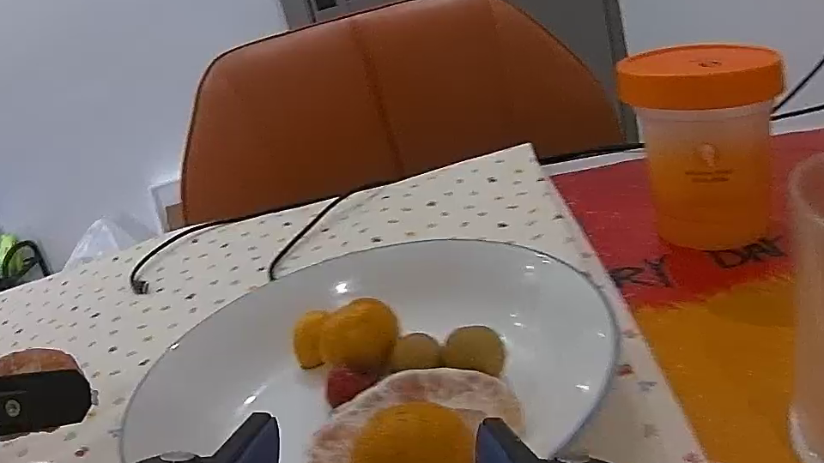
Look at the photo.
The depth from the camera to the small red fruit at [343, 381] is 0.27 m.
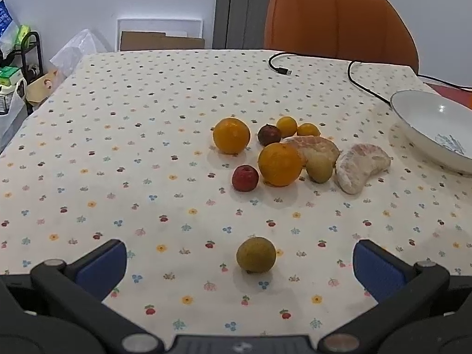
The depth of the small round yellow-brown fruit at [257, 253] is 0.23 m.
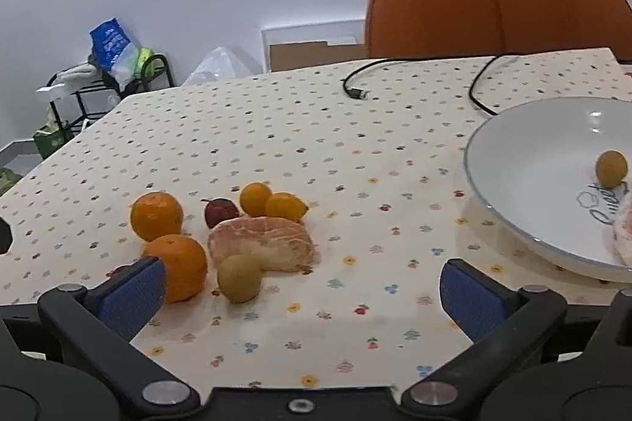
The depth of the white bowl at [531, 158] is 0.31 m.
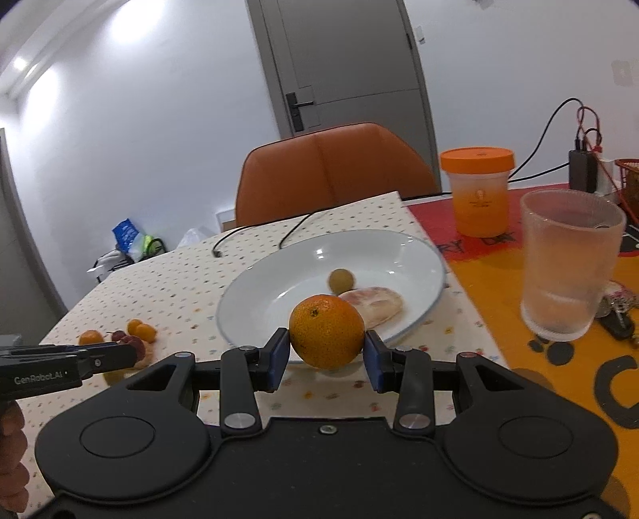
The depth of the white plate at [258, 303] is 0.29 m.
